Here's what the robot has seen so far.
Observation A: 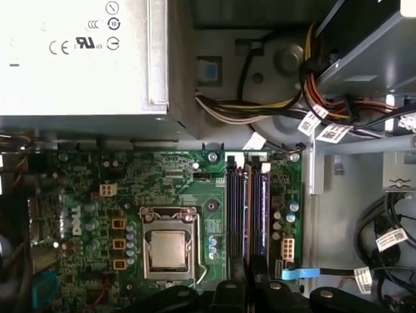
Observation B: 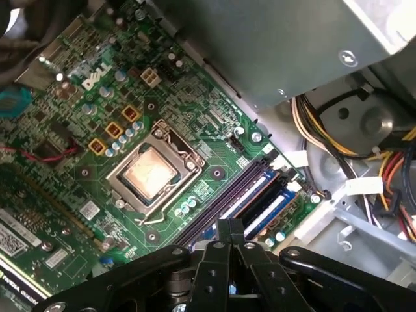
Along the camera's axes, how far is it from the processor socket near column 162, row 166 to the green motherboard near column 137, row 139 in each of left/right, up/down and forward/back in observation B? left 0.020 meters, up 0.021 meters and back 0.001 meters
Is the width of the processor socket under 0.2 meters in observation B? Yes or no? yes
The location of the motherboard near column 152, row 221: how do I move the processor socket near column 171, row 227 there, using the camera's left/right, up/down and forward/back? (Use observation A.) left 0.017 meters, up 0.005 meters and forward 0.001 meters
